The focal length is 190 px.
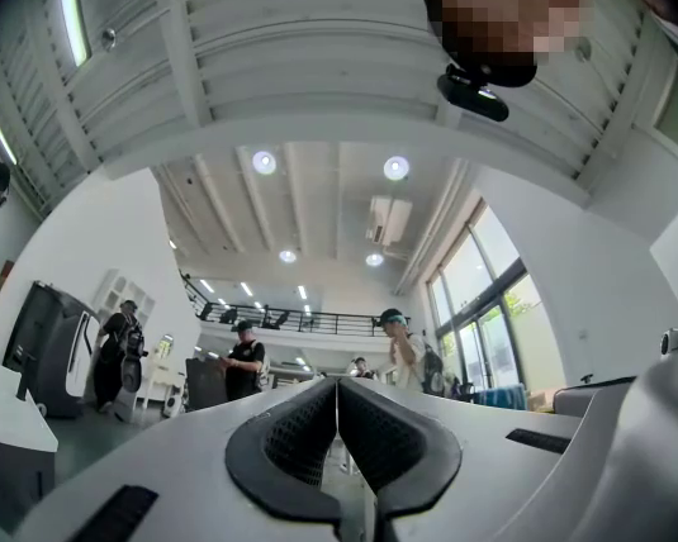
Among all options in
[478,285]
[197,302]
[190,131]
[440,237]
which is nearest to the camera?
[190,131]

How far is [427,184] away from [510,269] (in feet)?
10.019

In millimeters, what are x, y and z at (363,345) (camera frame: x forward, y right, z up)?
(5971, 801, -2423)

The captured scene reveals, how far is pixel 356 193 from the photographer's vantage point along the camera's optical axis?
528.1 cm

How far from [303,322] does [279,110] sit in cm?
633.1

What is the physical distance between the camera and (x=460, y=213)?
397.2 cm

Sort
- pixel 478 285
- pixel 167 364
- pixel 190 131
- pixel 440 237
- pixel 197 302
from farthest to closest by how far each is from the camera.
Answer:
pixel 197 302 > pixel 440 237 > pixel 478 285 > pixel 167 364 > pixel 190 131

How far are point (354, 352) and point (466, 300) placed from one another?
156.04 inches

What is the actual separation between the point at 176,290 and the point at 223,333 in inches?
122.79

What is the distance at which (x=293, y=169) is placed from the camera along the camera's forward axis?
15.956 feet

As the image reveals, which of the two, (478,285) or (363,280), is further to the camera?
(363,280)

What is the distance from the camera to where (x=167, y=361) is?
9.053ft

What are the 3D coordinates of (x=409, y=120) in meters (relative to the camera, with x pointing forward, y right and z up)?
(1.096, 0.484, 1.028)

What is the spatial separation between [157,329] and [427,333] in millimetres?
6502

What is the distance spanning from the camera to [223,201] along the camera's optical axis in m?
5.735

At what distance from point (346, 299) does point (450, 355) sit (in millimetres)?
3843

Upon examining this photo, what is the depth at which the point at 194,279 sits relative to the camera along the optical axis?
6612mm

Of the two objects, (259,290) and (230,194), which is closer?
(230,194)

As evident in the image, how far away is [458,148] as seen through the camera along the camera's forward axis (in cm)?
118.0

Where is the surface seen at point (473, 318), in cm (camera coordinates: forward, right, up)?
(364.2, 294.3, -99.7)

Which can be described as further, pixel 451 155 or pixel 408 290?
pixel 408 290

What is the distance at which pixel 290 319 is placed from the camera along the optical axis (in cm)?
678.1

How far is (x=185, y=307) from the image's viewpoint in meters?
3.644
